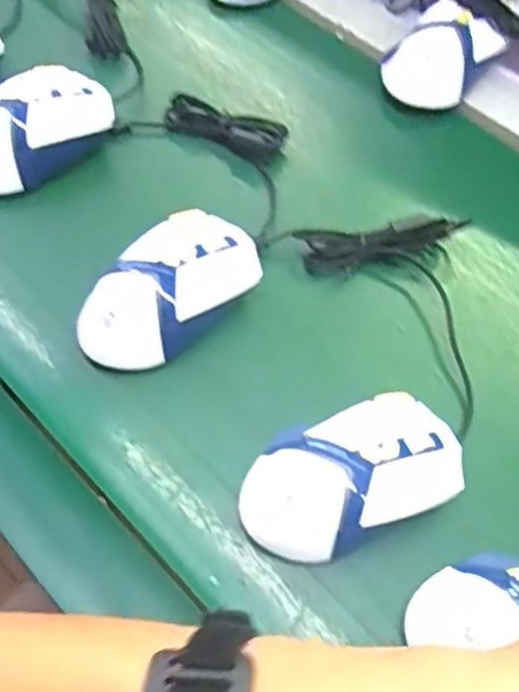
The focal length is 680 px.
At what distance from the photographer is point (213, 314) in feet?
1.37

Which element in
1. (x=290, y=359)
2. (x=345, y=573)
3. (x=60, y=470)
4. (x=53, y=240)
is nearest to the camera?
(x=345, y=573)

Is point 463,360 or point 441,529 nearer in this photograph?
point 441,529

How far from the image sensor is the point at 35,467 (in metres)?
0.40

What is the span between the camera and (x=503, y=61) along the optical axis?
59.8 centimetres

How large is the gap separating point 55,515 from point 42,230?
0.22 meters

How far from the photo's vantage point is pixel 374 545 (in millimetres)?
360

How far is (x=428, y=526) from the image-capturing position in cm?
36.7

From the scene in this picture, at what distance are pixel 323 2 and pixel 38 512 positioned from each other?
52.7 centimetres

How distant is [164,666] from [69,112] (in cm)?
40.9

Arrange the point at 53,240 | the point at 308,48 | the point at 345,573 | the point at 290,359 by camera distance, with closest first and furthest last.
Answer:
the point at 345,573, the point at 290,359, the point at 53,240, the point at 308,48

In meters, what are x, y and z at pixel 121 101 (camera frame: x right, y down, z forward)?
(-0.111, -0.196, 0.555)

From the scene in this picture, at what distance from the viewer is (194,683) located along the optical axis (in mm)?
215

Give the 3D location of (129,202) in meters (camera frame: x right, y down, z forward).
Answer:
(-0.101, -0.110, 0.530)

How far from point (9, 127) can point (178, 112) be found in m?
0.13

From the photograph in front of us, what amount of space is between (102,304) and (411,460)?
7.75 inches

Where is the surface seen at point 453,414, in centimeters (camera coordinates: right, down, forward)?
(11.6, 4.1, 40.9)

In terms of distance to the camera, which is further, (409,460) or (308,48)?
(308,48)

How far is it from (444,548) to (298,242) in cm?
22.1

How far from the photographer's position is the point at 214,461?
0.43m

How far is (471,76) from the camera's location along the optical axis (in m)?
0.56

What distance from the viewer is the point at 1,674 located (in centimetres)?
23.1
